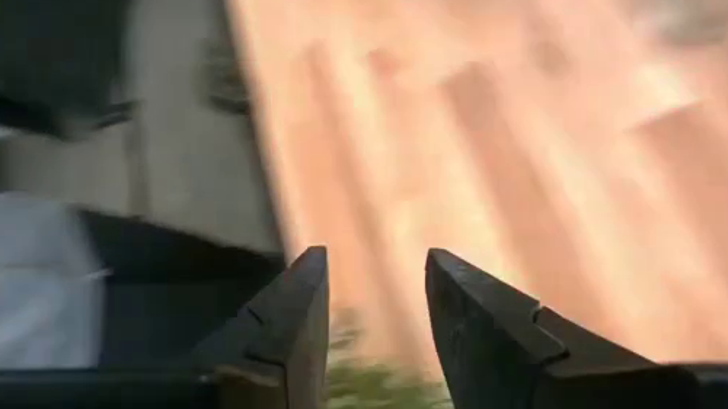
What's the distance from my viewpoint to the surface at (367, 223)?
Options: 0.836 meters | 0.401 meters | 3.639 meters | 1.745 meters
0.401 meters
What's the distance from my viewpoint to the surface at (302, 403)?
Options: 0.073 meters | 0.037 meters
0.073 meters
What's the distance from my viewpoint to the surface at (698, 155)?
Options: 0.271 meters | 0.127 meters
0.271 meters
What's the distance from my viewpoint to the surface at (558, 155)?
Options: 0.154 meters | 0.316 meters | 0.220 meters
0.316 meters
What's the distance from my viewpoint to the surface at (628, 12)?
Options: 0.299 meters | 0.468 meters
0.299 meters
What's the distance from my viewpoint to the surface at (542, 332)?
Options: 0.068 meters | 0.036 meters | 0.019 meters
0.068 meters
